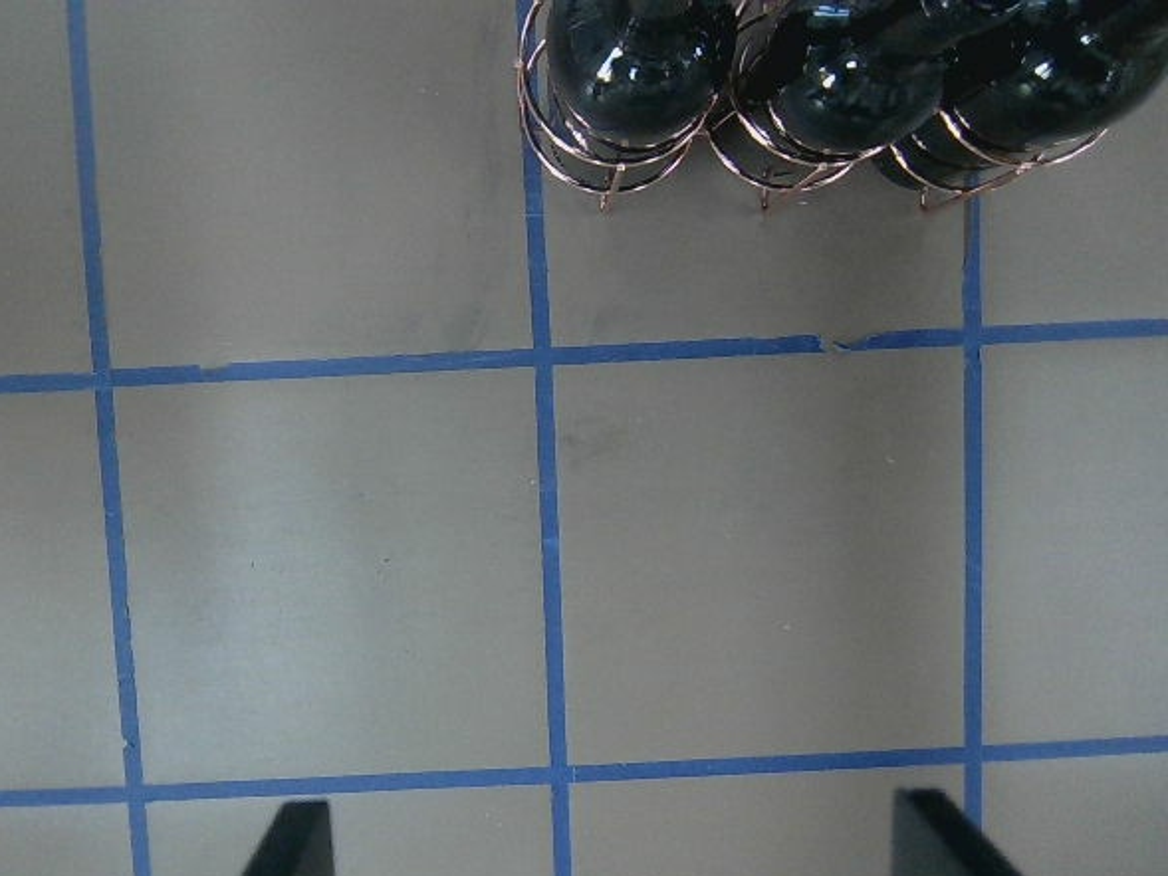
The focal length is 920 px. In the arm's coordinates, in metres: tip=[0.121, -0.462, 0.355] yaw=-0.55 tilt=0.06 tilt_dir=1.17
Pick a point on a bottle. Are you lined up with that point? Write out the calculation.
Bottle: at (641, 68)
Spot straight below the gripper: (568, 558)
Gap right in the picture ≈ 0.025 m
Gap up in the picture ≈ 0.196 m
Picture right, in the arm's axes = (cos(yaw), sin(yaw)) = (cos(-0.55), sin(-0.55)) = (0.853, -0.523)
Picture up, in the arm's axes = (-sin(yaw), cos(yaw)) = (0.523, 0.853)
Move = gap right × picture right + gap up × picture up = 0.025 × (0.853, -0.523) + 0.196 × (0.523, 0.853) = (0.124, 0.154) m
New position = tip + move = (0.121, -0.462) + (0.124, 0.154) = (0.245, -0.308) m
Distance to move = √(0.124² + 0.154²) = 0.198 m
Lined up (within 0.02 m)? 0.198 ≥ 0.02, so no
